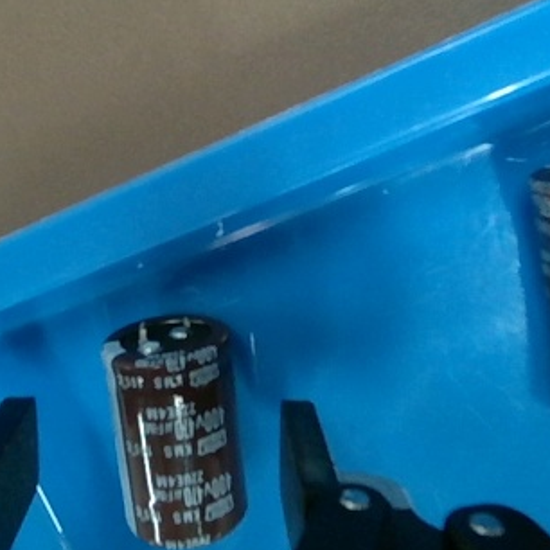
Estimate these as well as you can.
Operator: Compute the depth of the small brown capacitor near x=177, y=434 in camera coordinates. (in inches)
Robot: 6 in
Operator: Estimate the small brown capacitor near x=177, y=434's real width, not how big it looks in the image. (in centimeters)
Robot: 3 cm
